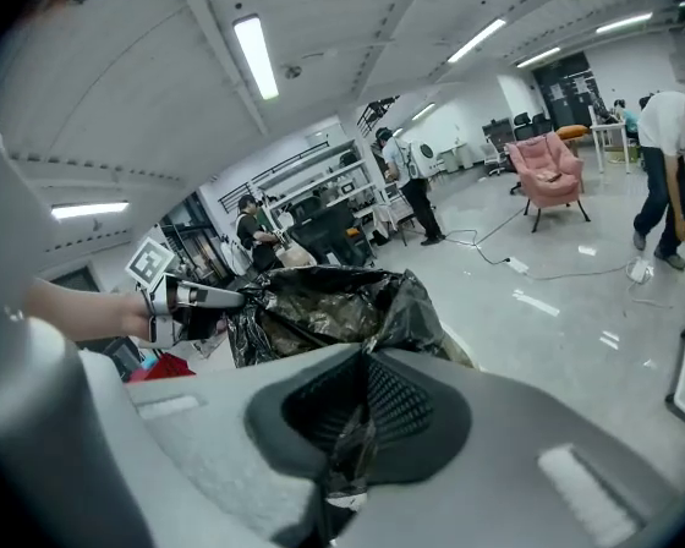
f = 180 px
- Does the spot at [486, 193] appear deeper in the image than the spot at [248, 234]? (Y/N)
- Y
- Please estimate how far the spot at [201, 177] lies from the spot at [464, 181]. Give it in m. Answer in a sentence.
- My estimate is 6.13 meters.
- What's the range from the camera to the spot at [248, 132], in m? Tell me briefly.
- Estimated at 2.67 meters.
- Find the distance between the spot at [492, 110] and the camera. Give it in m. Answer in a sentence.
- The spot at [492, 110] sits about 2.62 meters away.
